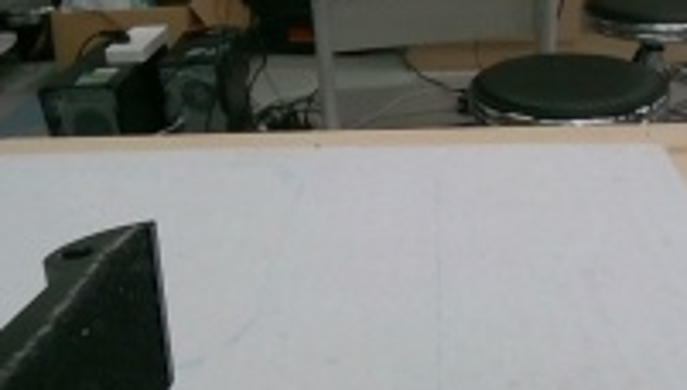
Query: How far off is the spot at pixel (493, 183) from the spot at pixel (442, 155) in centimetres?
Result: 4.4
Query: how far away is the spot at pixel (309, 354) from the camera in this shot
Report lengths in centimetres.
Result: 26.8
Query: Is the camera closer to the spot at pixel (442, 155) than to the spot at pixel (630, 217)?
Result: No
